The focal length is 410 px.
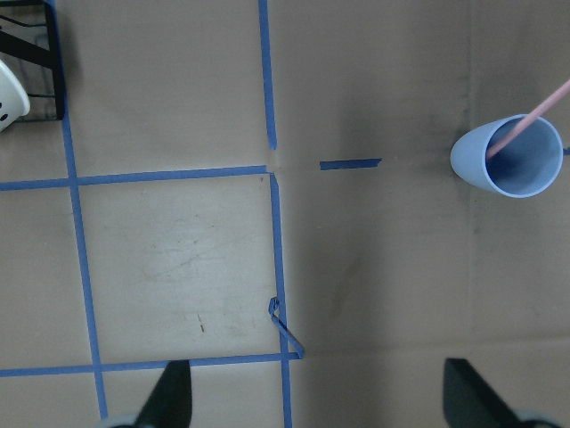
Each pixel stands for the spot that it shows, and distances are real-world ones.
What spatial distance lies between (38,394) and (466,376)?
0.581 m

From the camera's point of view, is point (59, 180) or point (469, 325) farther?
point (469, 325)

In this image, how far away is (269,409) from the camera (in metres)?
0.538

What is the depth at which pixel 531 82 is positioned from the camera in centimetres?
48.1

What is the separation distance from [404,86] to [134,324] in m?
0.439

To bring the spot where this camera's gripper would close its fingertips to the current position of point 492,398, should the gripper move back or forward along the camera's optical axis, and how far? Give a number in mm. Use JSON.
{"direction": "back", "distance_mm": 44}

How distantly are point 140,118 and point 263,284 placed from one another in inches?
9.75

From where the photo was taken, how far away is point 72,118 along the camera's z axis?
48.2 cm

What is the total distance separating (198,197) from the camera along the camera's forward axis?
497 millimetres

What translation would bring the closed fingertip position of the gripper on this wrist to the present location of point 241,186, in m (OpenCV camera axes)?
(-0.068, -0.090, 0.335)

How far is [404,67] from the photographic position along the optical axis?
47.7 cm

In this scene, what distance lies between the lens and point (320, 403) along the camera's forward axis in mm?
537

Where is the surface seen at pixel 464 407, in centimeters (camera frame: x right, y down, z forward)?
(5.5, 6.0, 12.8)

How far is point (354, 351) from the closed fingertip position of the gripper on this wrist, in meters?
0.392

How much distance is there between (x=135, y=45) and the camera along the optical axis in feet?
1.545

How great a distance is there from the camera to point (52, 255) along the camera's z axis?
0.504 metres

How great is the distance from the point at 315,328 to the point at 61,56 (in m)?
0.443

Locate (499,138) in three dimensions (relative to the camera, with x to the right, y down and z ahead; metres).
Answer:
(0.219, -0.078, 0.429)

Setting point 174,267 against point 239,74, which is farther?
point 174,267

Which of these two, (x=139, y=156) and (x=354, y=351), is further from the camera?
(x=354, y=351)

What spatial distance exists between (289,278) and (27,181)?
0.337m

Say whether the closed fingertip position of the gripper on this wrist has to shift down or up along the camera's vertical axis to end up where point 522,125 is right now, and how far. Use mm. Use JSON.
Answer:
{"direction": "up", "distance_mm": 140}

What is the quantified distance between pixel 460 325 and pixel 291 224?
25.2 cm

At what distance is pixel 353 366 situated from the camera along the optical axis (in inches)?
20.88

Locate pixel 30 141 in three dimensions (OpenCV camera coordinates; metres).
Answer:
(-0.304, -0.085, 0.484)
